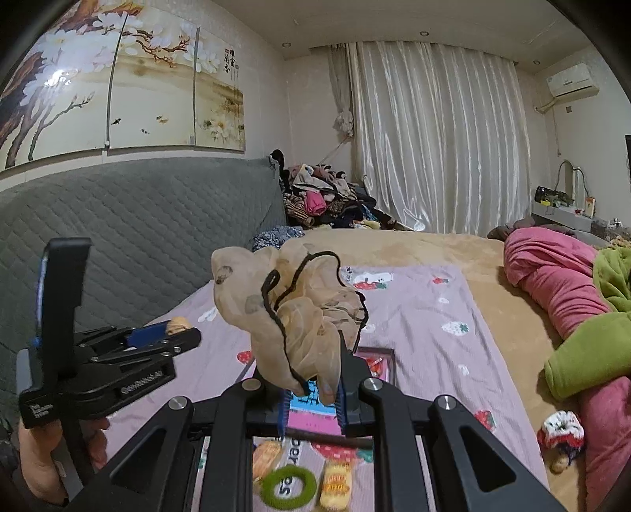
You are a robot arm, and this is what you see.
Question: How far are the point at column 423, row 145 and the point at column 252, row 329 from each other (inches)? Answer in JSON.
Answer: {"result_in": 105.9}

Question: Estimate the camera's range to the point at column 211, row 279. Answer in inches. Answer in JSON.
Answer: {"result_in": 41.5}

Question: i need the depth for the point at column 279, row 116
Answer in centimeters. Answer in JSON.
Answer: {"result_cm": 220.5}

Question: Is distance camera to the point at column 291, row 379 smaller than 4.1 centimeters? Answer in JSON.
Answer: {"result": false}

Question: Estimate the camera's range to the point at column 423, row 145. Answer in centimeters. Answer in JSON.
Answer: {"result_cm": 207.5}

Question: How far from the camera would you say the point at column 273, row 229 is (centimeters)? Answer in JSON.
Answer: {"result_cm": 161.6}

